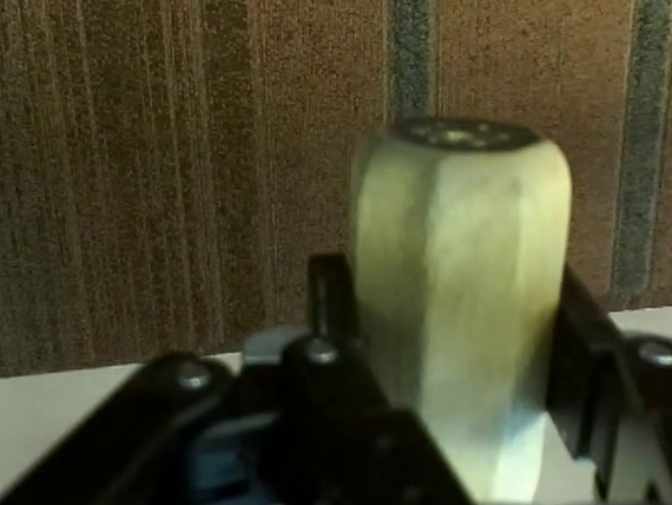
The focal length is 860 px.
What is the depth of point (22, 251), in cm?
95.1
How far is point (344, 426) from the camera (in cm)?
10.2
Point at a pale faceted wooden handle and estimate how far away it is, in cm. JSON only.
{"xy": [462, 300], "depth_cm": 14.3}
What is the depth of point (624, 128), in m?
1.111
